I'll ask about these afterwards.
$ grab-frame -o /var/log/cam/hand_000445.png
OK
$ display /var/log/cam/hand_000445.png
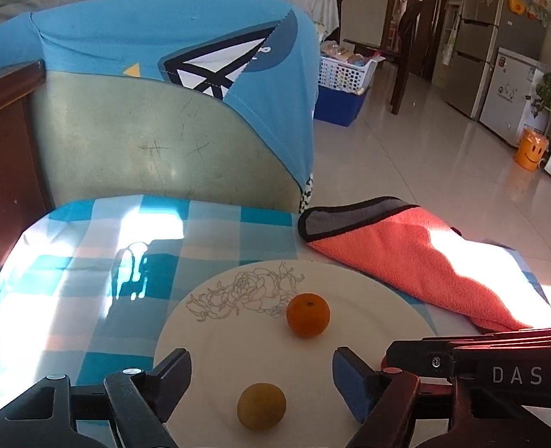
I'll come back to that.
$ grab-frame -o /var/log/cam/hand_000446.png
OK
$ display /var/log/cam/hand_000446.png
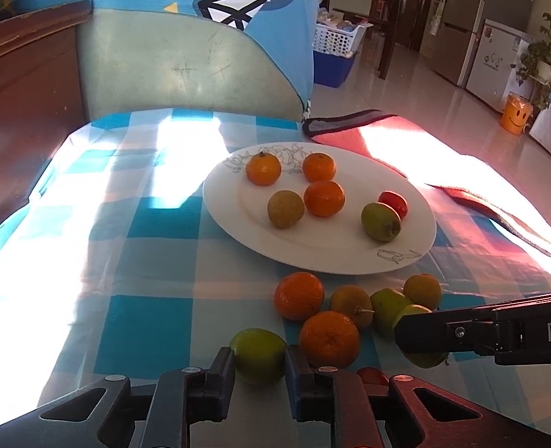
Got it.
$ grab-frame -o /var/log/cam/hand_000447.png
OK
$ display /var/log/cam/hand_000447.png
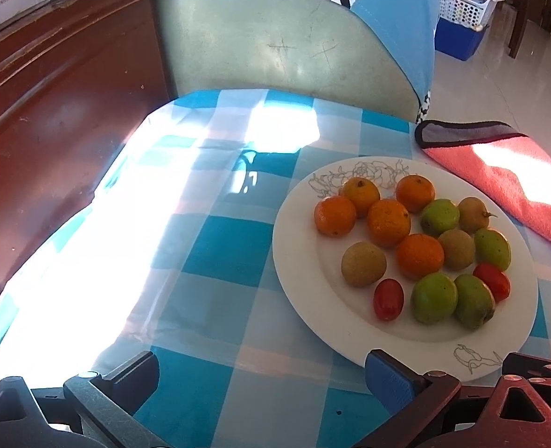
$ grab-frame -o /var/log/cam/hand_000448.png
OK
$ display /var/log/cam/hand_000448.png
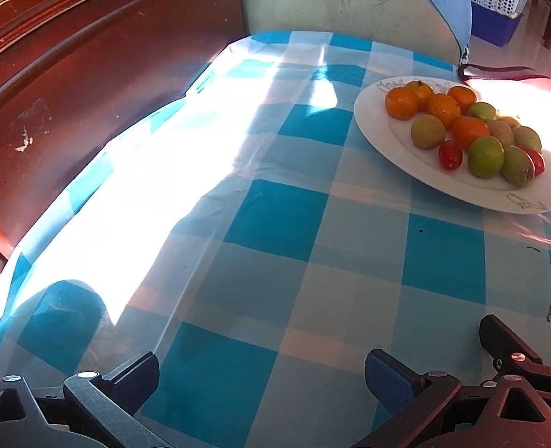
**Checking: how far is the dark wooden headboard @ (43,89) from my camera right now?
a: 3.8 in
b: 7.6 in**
b

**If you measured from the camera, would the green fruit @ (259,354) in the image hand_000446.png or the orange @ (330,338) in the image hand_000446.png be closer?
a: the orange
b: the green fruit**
b

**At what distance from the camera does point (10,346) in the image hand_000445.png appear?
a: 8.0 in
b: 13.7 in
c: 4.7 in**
a

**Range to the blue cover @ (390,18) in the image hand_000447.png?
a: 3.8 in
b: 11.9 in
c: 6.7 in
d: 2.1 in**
b

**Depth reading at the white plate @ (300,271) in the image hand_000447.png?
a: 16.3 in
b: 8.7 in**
b

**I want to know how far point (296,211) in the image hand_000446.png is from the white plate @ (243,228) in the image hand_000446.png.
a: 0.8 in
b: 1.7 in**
b

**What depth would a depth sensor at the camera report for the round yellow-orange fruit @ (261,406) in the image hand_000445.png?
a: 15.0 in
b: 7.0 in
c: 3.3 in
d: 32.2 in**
b

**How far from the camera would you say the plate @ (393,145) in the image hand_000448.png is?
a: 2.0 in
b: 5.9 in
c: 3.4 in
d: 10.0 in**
d

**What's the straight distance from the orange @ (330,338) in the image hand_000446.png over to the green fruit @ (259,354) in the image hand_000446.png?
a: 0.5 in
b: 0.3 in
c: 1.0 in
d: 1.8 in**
d

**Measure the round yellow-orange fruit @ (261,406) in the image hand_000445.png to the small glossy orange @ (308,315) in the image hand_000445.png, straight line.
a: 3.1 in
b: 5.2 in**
a

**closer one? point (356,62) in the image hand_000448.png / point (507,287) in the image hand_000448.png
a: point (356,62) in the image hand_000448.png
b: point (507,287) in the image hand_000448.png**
b

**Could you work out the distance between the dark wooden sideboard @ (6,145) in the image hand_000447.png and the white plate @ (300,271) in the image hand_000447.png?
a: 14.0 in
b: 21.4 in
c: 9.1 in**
c

